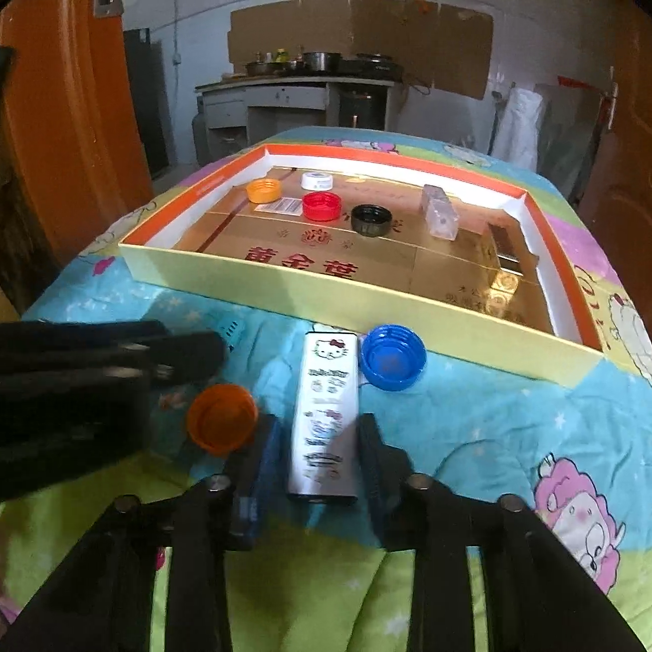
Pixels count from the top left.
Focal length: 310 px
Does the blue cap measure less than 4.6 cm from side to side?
Yes

